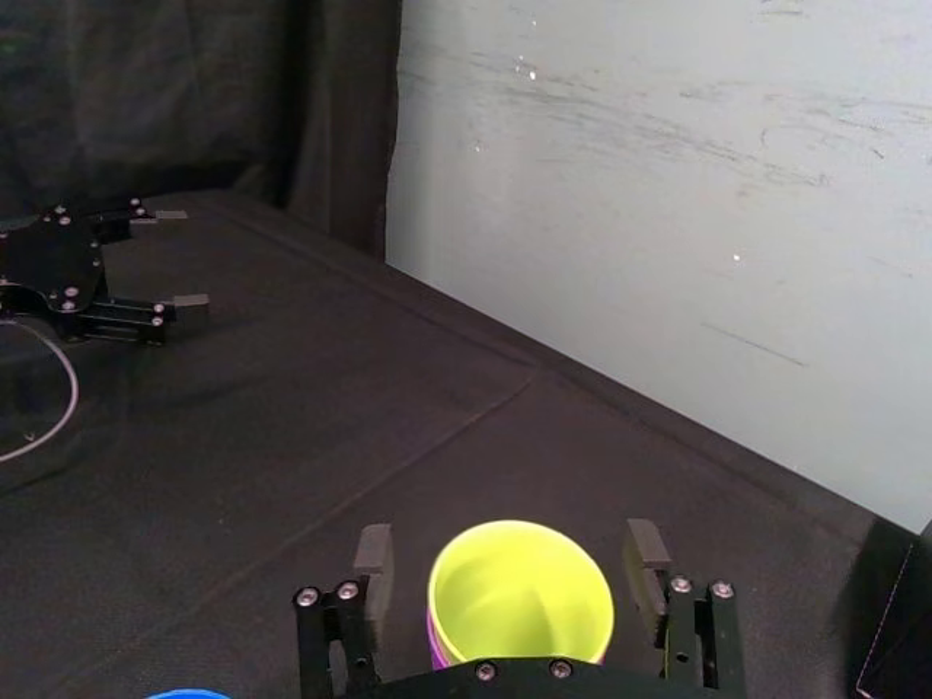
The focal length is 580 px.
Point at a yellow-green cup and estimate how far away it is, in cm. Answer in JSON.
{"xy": [516, 590], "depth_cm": 22.3}
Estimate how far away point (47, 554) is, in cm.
29.9
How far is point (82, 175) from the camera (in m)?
0.673
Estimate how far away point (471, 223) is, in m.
0.884
